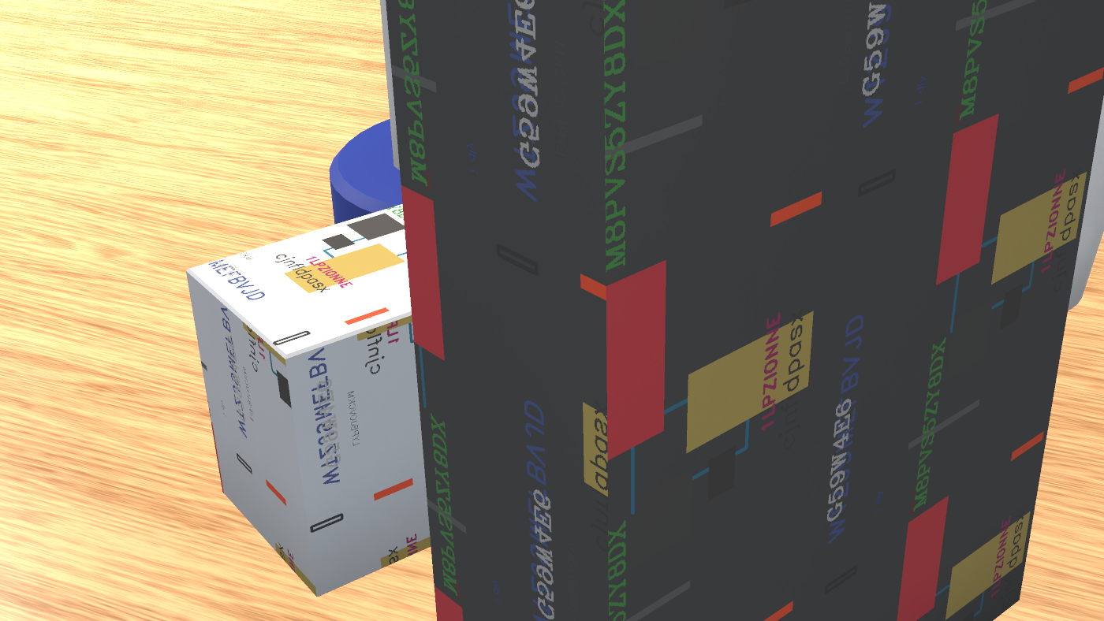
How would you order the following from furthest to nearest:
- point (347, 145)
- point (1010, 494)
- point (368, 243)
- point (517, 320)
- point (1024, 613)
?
1. point (347, 145)
2. point (368, 243)
3. point (1024, 613)
4. point (1010, 494)
5. point (517, 320)

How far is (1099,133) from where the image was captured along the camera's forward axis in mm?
502

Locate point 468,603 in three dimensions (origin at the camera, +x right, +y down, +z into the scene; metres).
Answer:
(-0.019, 0.065, 0.317)

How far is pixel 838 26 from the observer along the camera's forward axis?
0.258 m

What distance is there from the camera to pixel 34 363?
0.536m

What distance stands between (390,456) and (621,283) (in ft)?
0.599

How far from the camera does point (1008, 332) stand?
34.3 cm

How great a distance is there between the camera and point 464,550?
0.311 metres

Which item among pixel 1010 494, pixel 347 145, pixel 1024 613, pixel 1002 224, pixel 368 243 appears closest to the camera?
pixel 1002 224

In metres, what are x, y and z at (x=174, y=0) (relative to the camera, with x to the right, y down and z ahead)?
(-0.249, -0.204, 0.948)

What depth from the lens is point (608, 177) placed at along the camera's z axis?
23.2 centimetres

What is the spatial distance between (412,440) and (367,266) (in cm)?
5.2

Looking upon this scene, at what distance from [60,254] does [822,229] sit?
1.410 ft

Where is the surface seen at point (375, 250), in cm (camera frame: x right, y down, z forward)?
(-5.3, -1.8, 42.9)

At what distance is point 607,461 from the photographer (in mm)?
257

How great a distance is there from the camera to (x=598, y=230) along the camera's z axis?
9.33 inches

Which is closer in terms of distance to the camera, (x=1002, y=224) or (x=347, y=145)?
(x=1002, y=224)

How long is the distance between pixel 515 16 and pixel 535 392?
7.2 centimetres

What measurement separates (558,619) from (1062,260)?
15.5 cm

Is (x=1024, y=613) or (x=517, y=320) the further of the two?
(x=1024, y=613)

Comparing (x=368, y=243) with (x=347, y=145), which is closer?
(x=368, y=243)

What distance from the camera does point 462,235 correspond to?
0.882 ft

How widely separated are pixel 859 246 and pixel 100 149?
0.526m
